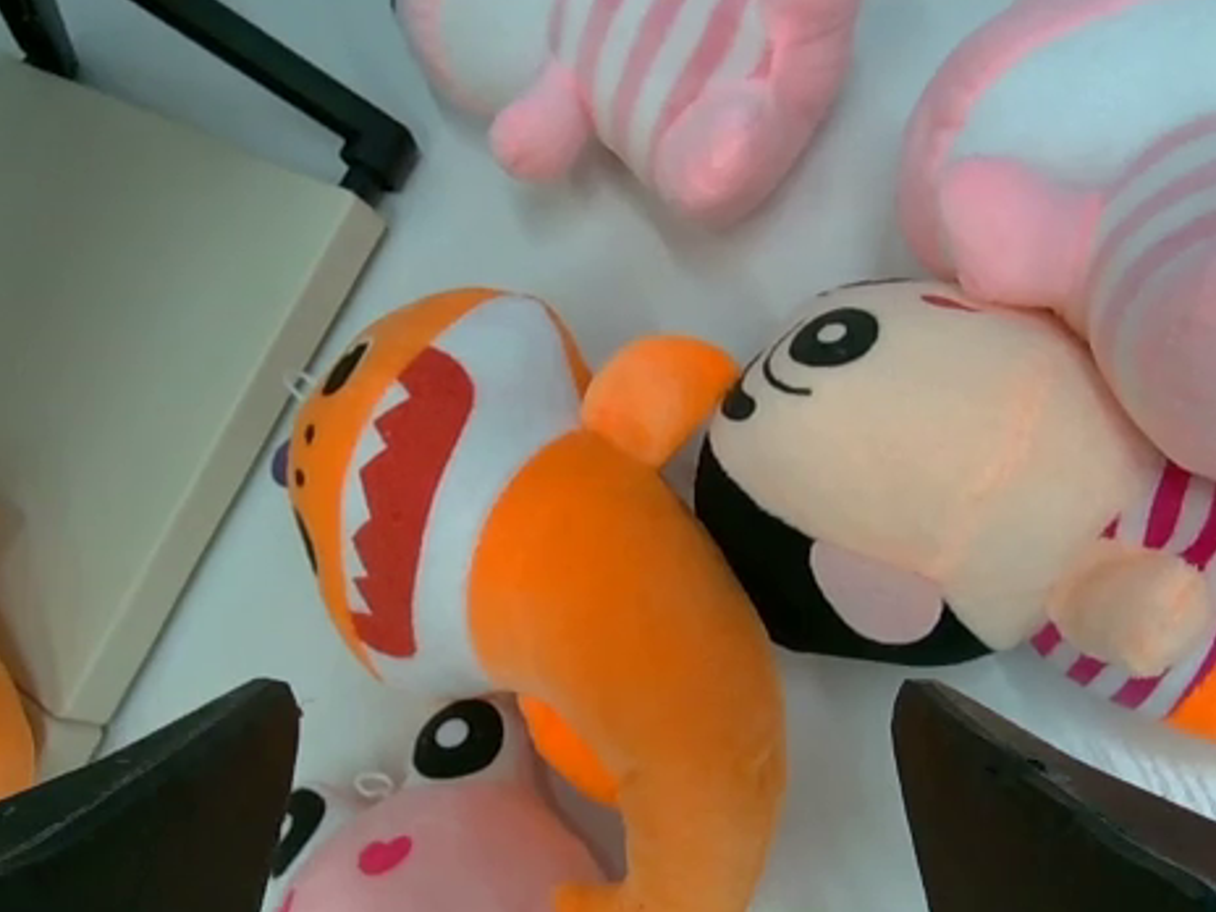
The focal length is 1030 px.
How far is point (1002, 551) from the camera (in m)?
0.23
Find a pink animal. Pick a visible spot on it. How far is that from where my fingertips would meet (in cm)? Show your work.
Where the fingertips would meet: pixel (592, 698), depth ≈ 14.9 cm
Pink animal: pixel (685, 45), depth ≈ 31.7 cm
Forward = object depth - fingertip depth = 31.7 - 14.9 = 16.8 cm
Right of the fingertips ≈ 2.5 cm
Down from the fingertips ≈ -17.9 cm
Straight-line distance = √(forward² + right² + down²) = √(16.8² + 2.5² + (-17.9)²) = 24.7 cm
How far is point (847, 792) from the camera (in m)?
0.31
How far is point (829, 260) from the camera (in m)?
0.35
